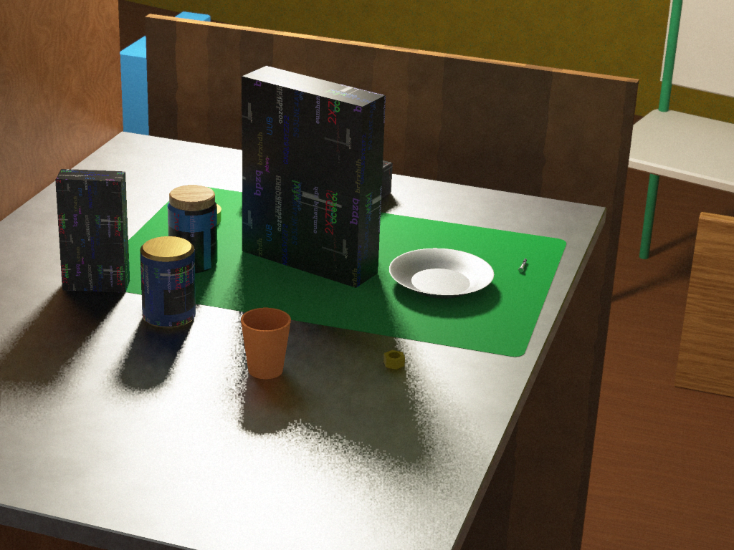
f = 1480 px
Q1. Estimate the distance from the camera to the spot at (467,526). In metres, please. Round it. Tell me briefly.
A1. The depth is 1.7 m.

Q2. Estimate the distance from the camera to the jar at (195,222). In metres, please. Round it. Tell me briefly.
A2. The depth is 2.2 m.

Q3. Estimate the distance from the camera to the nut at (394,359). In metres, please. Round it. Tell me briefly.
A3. The depth is 2.0 m.

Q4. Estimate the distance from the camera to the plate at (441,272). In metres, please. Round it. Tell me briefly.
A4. The depth is 2.2 m.

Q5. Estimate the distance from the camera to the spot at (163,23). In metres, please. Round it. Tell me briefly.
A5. The depth is 2.7 m.

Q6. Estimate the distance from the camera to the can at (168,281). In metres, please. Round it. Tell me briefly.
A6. The depth is 2.0 m.

